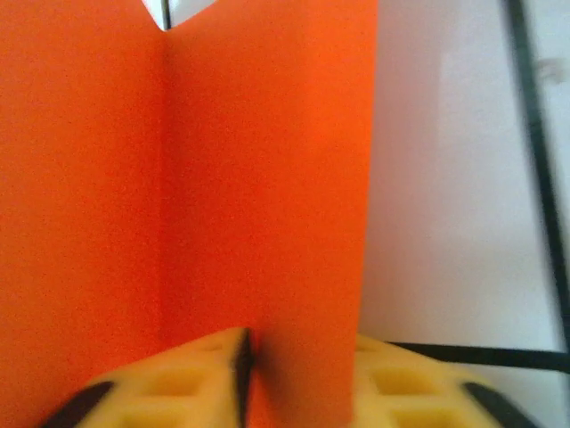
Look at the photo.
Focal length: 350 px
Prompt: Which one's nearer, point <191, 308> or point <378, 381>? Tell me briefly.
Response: Point <378, 381>, I think.

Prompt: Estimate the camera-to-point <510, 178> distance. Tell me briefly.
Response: Around 7.1 centimetres.

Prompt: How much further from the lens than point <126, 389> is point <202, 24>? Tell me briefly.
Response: That's about 4.5 centimetres.

